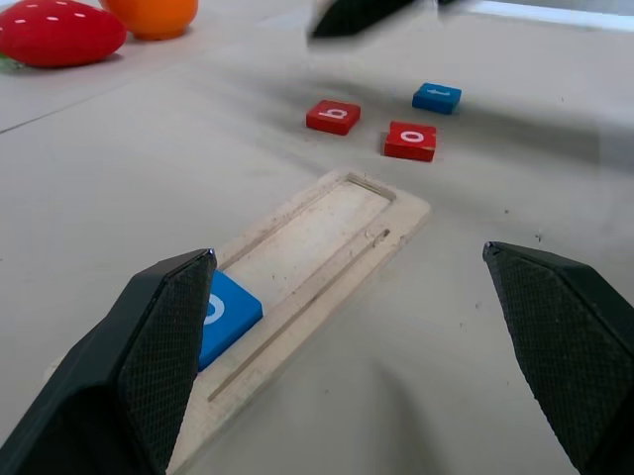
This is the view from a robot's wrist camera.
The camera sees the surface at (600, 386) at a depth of 6.3 cm.
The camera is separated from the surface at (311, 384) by 13.2 cm.
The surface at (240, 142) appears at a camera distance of 25.1 cm.
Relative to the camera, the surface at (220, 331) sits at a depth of 13.8 cm.
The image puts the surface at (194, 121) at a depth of 27.1 cm.
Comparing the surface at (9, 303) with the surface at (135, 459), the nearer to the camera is the surface at (135, 459).
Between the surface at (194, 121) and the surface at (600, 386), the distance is 26.9 cm.
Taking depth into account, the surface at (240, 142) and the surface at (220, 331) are 14.8 cm apart.
